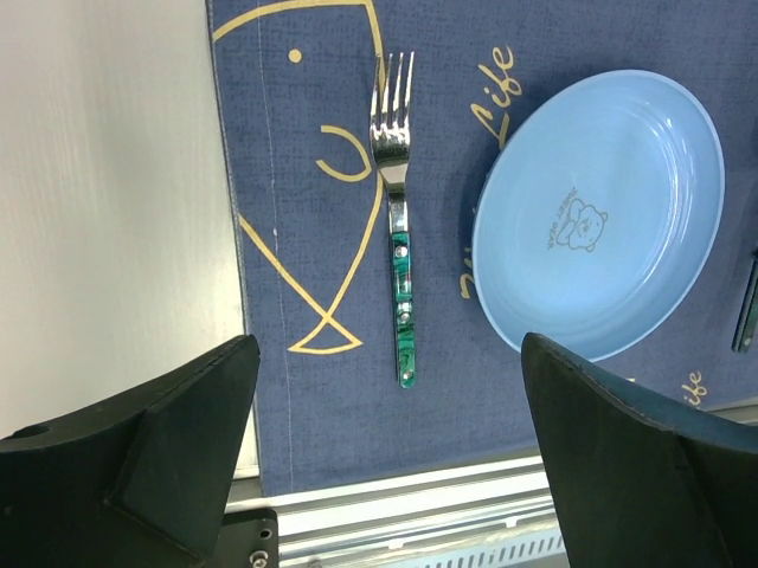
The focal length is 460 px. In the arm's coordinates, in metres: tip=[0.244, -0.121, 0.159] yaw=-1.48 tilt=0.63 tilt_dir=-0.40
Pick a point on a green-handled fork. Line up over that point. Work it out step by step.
Green-handled fork: at (391, 133)
Going straight down, the gripper lands at: (315, 245)
Offset right in the picture ~ 0.047 m
Offset up in the picture ~ 0.063 m
Picture right, in the arm's axes = (cos(yaw), sin(yaw)) = (cos(-1.48), sin(-1.48)) = (0.091, -0.996)
Picture up, in the arm's axes = (-sin(yaw), cos(yaw)) = (0.996, 0.091)
Move = offset right * picture right + offset up * picture up = 0.047 * (0.091, -0.996) + 0.063 * (0.996, 0.091) = (0.067, -0.041) m
New position = tip + move = (0.244, -0.121) + (0.067, -0.041) = (0.311, -0.162) m
Distance to move = sqrt(0.067**2 + (-0.041)**2) = 0.079 m
Already lined up (within 0.02 m)? 0.079 >= 0.02, so no
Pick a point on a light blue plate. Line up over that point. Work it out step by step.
Light blue plate: at (598, 215)
Going straight down, the gripper lands at: (315, 245)
Offset right in the picture ~ 0.202 m
Offset up in the picture ~ 0.005 m
Picture right, in the arm's axes = (cos(yaw), sin(yaw)) = (cos(-1.48), sin(-1.48)) = (0.091, -0.996)
Picture up, in the arm's axes = (-sin(yaw), cos(yaw)) = (0.996, 0.091)
Move = offset right * picture right + offset up * picture up = 0.202 * (0.091, -0.996) + 0.005 * (0.996, 0.091) = (0.023, -0.201) m
New position = tip + move = (0.244, -0.121) + (0.023, -0.201) = (0.267, -0.322) m
Distance to move = sqrt(0.023**2 + (-0.201)**2) = 0.202 m
Already lined up (within 0.02 m)? 0.202 >= 0.02, so no
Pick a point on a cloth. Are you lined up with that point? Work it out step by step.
Cloth: at (338, 423)
Going straight down, the gripper lands at: (315, 245)
Offset right in the picture ~ 0.008 m
Offset up in the picture ~ -0.130 m
Picture right, in the arm's axes = (cos(yaw), sin(yaw)) = (cos(-1.48), sin(-1.48)) = (0.091, -0.996)
Picture up, in the arm's axes = (-sin(yaw), cos(yaw)) = (0.996, 0.091)
Move = offset right * picture right + offset up * picture up = 0.008 * (0.091, -0.996) + (-0.130) * (0.996, 0.091) = (-0.129, -0.020) m
New position = tip + move = (0.244, -0.121) + (-0.129, -0.020) = (0.115, -0.141) m
Distance to move = sqrt((-0.129)**2 + (-0.020)**2) = 0.131 m
Lined up (within 0.02 m)? 0.131 >= 0.02, so no
